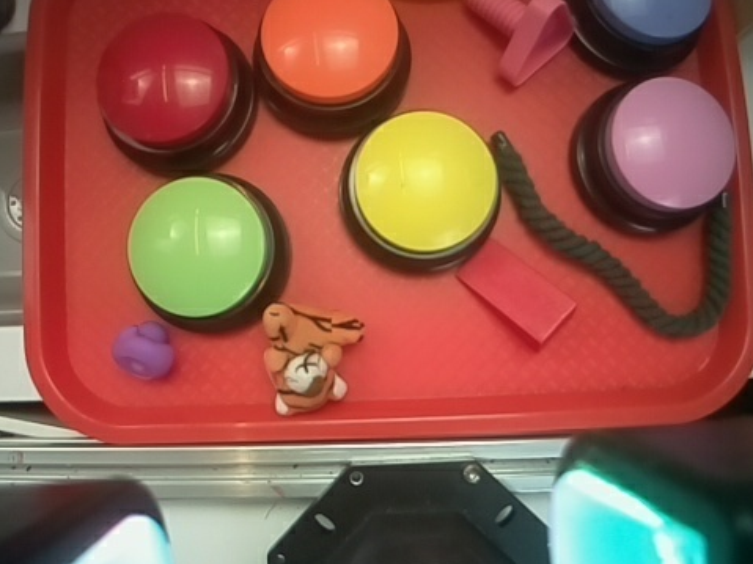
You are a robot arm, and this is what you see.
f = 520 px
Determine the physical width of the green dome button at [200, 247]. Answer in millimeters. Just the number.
76
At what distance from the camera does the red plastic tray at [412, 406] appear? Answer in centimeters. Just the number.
28.0
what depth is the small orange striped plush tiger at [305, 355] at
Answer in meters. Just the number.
0.257
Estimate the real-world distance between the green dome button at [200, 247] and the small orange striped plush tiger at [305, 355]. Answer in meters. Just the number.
0.073
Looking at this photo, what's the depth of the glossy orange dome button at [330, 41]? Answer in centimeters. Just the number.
26.1
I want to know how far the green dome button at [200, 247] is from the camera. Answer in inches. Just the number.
9.9
